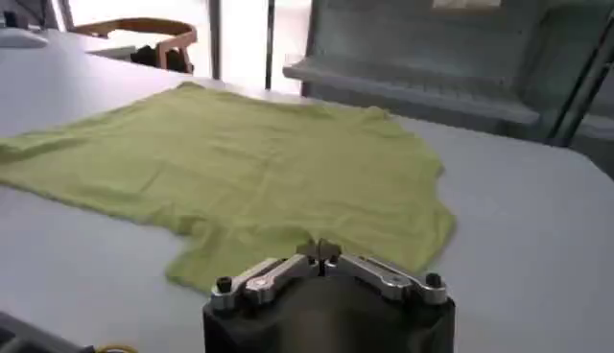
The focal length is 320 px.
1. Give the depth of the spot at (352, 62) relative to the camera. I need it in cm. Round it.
139
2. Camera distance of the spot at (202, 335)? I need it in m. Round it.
0.21
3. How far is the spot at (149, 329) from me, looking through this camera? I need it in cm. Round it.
21
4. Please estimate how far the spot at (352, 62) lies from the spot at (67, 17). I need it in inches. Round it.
84
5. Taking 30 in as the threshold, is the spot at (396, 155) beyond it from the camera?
No
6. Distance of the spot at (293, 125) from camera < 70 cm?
Yes
